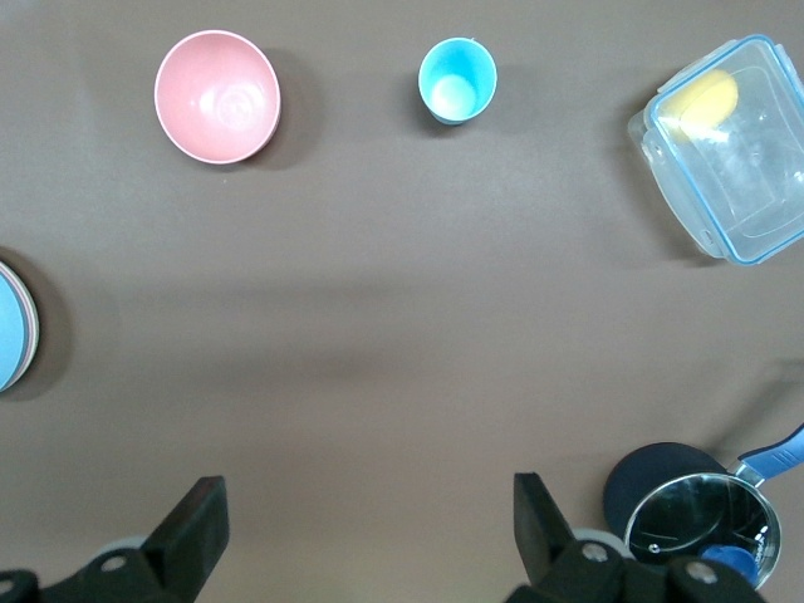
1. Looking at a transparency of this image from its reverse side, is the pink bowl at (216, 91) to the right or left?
right
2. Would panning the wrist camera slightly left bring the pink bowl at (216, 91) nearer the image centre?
yes
